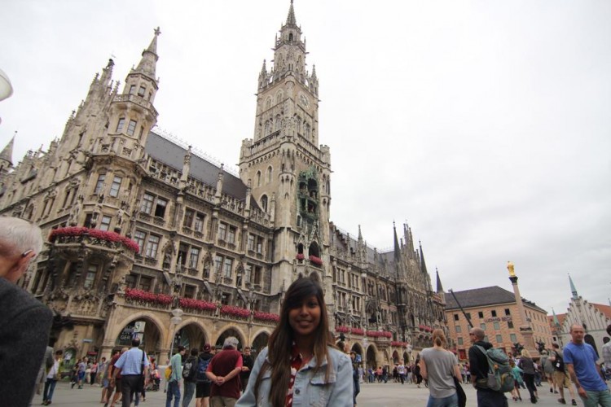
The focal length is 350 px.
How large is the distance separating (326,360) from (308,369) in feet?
0.46

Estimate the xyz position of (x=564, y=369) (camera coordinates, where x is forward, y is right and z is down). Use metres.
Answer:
(11.52, 8.44, 5.42)

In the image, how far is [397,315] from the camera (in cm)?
5169

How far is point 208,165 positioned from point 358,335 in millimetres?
24613

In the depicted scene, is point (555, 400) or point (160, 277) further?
point (160, 277)

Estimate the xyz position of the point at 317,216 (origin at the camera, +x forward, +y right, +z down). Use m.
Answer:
(40.16, 1.34, 1.53)

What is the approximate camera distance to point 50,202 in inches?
1073

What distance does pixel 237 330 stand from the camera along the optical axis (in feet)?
86.1

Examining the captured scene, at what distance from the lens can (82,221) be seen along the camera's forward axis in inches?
859

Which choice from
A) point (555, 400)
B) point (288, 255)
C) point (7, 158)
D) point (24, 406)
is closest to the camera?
point (24, 406)

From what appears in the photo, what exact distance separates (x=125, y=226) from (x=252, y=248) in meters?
12.4

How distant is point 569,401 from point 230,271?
78.0 feet

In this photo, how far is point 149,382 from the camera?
58.2 ft

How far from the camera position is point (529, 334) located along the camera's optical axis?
94.6 ft

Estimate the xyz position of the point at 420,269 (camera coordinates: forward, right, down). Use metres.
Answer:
(63.31, 20.63, 11.73)

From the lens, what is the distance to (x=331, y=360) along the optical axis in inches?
99.0

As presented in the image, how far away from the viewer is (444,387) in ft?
18.9

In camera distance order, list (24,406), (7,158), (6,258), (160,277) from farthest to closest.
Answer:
(7,158) → (160,277) → (6,258) → (24,406)

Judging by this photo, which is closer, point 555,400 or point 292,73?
point 555,400

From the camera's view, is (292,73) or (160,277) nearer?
(160,277)

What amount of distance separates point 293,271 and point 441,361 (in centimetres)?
2832

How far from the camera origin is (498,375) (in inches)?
217

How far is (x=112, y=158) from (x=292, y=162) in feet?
63.5
